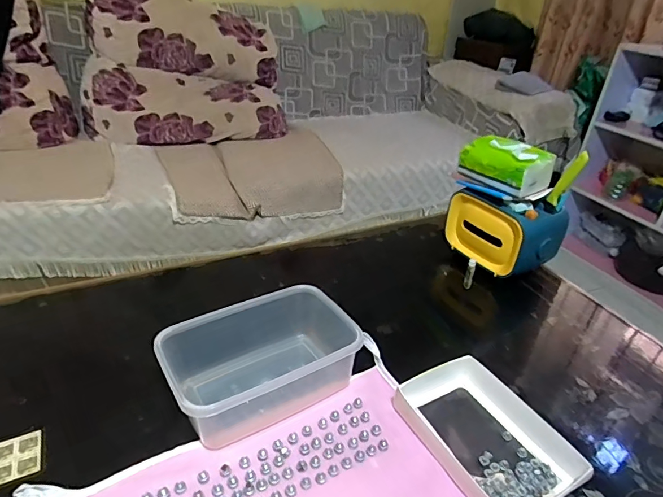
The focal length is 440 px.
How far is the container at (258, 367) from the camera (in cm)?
60.3
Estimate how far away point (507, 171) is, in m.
0.785
